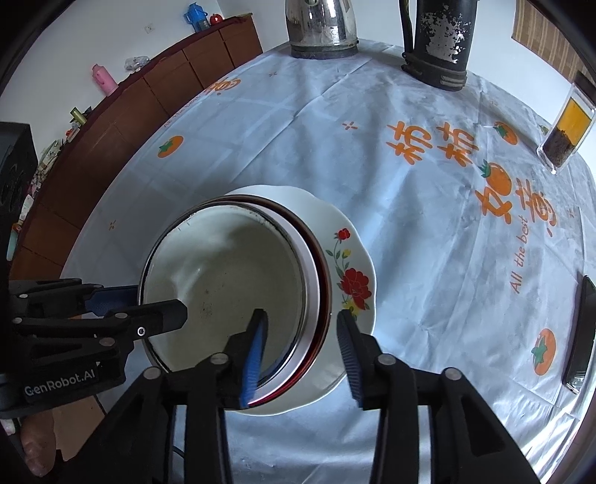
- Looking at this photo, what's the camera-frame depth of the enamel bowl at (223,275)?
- Around 16.0 centimeters.
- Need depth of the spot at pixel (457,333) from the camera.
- It's roughly 15.9 centimeters from the lens.
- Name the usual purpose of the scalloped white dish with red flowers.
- serving or holding food
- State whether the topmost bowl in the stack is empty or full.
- empty
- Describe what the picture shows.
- Black gripper jaws reach toward a stack of bowls on a white dish with red flowers, set on a table with a pale, shiny cloth printed with orange fruit and characters.
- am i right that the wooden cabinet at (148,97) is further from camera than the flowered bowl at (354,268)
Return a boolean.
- true
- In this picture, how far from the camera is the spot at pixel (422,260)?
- About 18.7 centimeters from the camera.
